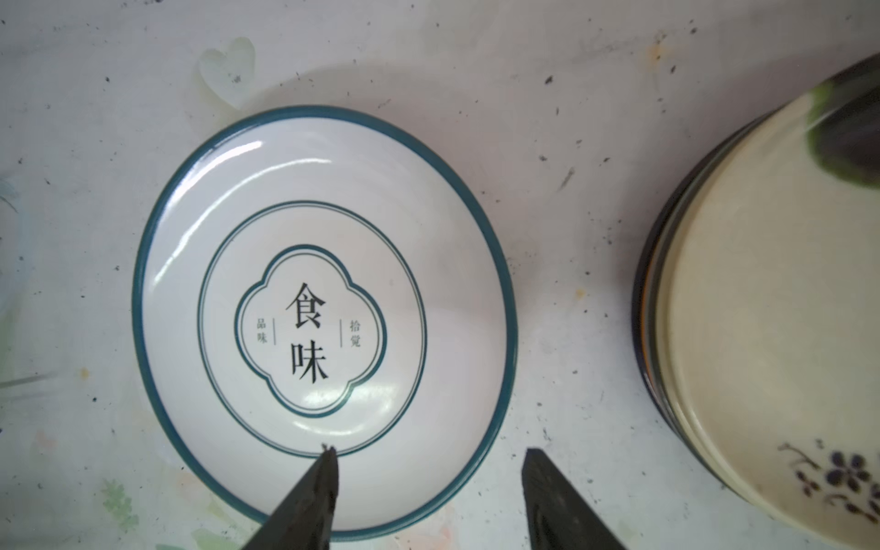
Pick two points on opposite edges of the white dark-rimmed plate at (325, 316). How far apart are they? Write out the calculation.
True size ≈ 17.8 cm
Edge pixels: (135, 274), (513, 367)
Apparent size = √((513 − 135)² + (367 − 274)²) = 389 px
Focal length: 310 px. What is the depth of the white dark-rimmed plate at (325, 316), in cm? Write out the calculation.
Depth = focal length × true size ÷ apparent size = 310 × 17.8 ÷ 389 = 14.2 cm
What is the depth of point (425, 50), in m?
0.15
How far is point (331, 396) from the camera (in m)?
0.15
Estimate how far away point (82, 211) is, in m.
0.18
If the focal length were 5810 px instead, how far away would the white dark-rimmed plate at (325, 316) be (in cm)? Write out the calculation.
Depth = focal length × true size ÷ apparent size = 5810 × 17.8 ÷ 389 = 265.9 cm
